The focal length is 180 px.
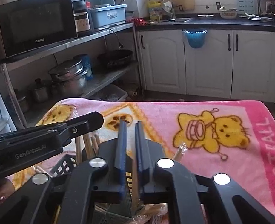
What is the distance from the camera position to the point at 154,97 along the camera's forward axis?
1777 millimetres

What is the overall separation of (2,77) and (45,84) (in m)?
0.41

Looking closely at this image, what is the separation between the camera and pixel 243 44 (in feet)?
3.76

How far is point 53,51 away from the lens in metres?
0.85

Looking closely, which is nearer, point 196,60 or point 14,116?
point 14,116

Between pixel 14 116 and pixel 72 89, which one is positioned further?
pixel 72 89

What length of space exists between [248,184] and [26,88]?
126.6cm

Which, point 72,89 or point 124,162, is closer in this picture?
point 124,162

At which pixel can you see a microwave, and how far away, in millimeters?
(36,24), 697 millimeters

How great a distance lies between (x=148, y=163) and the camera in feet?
0.28

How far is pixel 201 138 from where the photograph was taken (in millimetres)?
460

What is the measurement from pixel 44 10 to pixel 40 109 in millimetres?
579

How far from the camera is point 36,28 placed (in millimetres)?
703

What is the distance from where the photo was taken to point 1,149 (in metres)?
0.10

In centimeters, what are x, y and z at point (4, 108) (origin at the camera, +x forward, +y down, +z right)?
(75.4, 1.1, -66.7)

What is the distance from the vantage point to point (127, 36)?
1.56 m

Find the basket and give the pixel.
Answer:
[64,166]

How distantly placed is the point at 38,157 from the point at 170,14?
5.895ft

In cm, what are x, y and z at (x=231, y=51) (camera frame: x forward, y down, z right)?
(121.9, -43.4, 73.2)
